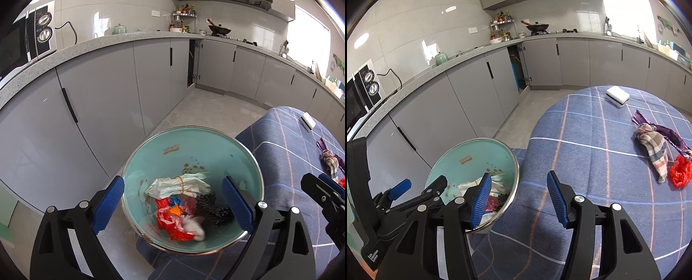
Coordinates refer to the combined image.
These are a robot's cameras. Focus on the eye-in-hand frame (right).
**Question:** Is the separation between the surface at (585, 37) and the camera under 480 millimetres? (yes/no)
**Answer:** No.

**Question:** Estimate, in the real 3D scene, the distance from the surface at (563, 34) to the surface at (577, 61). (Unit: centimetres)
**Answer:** 37.3 centimetres.

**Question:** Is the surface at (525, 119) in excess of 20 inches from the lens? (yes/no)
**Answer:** Yes.

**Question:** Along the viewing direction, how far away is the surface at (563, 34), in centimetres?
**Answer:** 107.8 centimetres.

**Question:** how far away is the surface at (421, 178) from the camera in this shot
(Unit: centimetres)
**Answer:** 54.6 centimetres.

